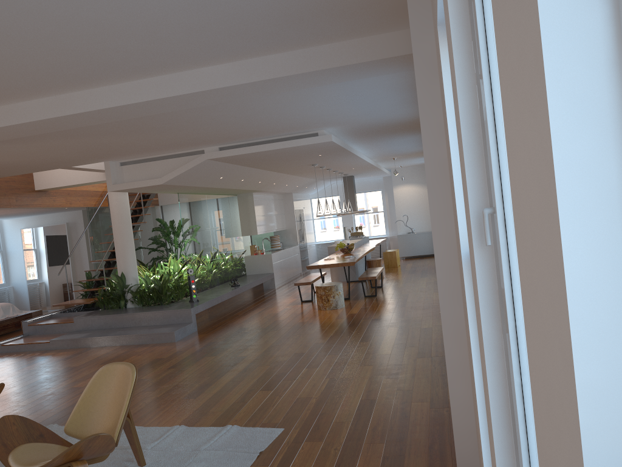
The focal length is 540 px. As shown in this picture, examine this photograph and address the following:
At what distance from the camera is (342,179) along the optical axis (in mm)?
15746

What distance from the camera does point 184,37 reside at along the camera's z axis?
3.45 metres

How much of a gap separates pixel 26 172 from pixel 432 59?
7167 mm

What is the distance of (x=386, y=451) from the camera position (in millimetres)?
3493

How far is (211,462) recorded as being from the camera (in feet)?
11.9

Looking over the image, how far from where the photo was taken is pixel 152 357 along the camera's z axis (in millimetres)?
6907

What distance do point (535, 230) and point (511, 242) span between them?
83 centimetres

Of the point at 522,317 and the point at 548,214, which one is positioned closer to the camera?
the point at 548,214

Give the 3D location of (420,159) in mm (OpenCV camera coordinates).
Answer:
(2848, -1917, 13991)

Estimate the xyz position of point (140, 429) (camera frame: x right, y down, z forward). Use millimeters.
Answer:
(-1383, 1590, 4371)

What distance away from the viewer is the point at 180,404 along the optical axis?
4929 mm

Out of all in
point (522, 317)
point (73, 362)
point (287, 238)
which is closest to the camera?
point (522, 317)

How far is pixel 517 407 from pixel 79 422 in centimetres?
307

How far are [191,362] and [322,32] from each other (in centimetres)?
428

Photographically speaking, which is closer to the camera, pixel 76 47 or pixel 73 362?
pixel 76 47

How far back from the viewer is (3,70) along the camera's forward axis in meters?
3.69

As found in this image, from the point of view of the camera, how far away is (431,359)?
5438mm

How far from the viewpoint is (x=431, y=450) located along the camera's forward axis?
344 centimetres

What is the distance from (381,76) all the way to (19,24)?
2.83 meters

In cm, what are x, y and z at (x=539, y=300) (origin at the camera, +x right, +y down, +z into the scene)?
(21, 6, 50)

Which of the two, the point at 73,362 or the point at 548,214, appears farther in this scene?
the point at 73,362

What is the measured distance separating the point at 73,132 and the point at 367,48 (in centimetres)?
335

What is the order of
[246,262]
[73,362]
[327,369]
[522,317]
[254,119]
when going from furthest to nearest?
[246,262], [73,362], [254,119], [327,369], [522,317]
